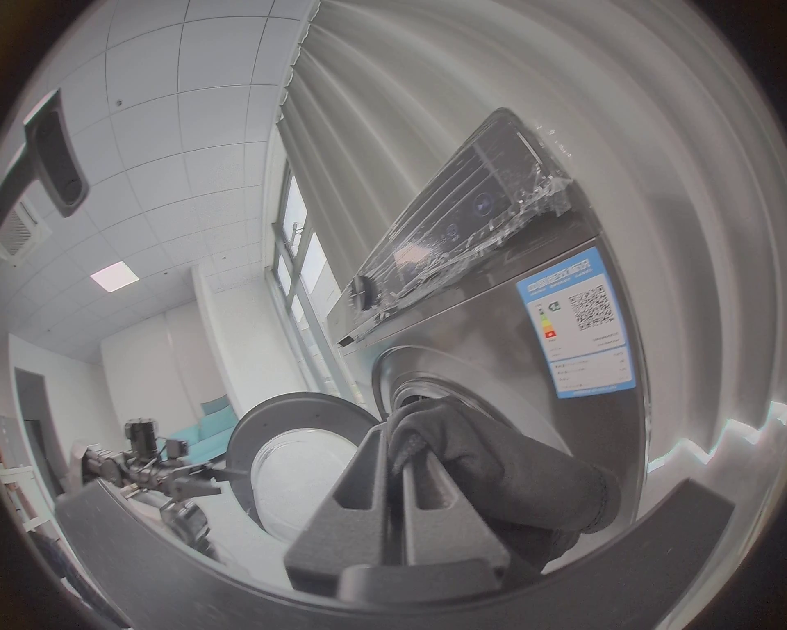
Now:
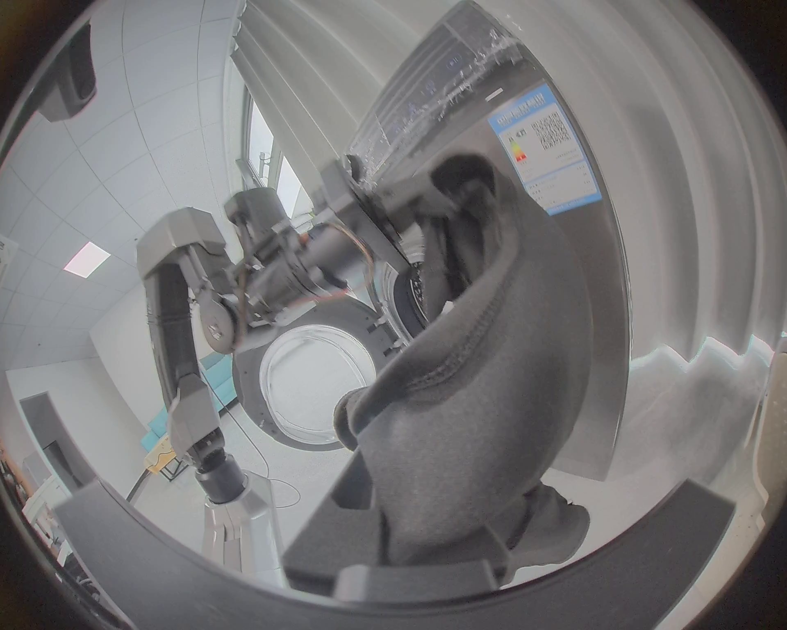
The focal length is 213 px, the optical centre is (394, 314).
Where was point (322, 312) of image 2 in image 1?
[322, 417]
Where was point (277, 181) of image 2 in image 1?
[306, 251]
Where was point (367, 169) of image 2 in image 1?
[380, 298]
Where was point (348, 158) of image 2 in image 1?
[362, 280]
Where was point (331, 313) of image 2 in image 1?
[330, 419]
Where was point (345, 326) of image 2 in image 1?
[342, 431]
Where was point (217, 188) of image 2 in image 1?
[250, 245]
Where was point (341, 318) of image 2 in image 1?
[340, 424]
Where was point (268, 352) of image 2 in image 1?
[263, 448]
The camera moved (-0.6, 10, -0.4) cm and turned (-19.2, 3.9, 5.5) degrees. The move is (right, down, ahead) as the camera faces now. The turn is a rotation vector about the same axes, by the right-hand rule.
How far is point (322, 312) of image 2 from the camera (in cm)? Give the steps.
In image 1: (322, 417)
Lens distortion: too large to triangulate
Estimated depth: about 49.2 cm
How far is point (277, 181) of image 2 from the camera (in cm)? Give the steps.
In image 1: (306, 251)
Lens distortion: too large to triangulate
Estimated depth: about 188.1 cm
